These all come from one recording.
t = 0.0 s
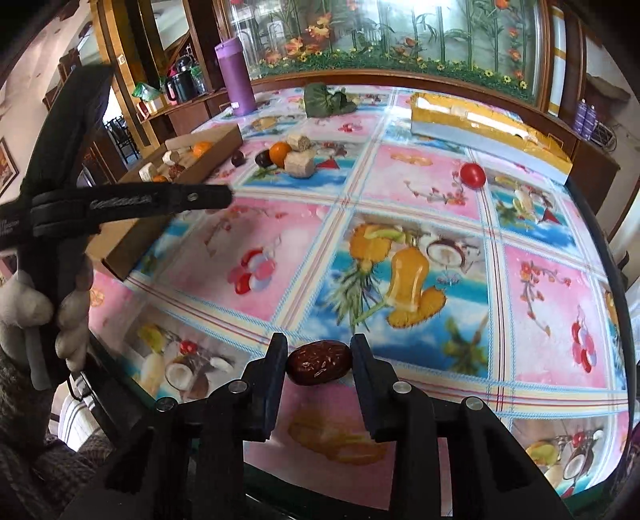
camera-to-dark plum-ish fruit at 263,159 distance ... 285 mm
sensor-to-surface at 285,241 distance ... 208 mm
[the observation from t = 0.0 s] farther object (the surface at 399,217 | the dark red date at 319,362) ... the surface at 399,217
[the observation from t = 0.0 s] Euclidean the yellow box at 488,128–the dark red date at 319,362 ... 373 mm
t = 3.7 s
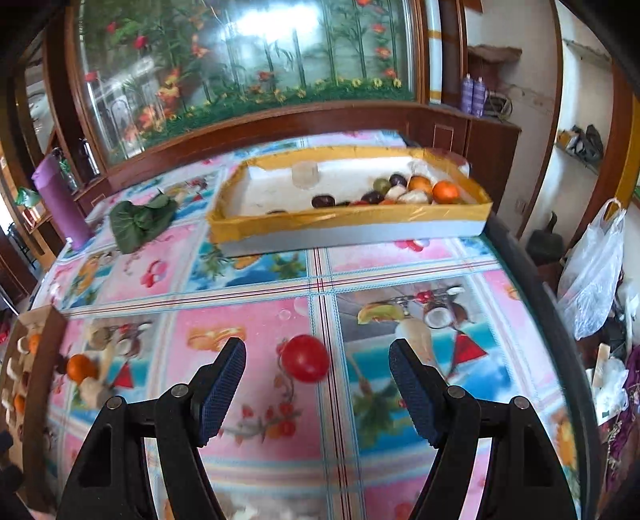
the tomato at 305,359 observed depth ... 145 mm
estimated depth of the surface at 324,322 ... 187 mm
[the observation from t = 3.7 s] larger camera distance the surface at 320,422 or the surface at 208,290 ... the surface at 208,290
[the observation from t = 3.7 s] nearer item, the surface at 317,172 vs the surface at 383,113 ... the surface at 317,172
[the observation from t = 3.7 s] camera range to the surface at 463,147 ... 971 mm
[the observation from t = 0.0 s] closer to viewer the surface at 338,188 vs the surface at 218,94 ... the surface at 338,188
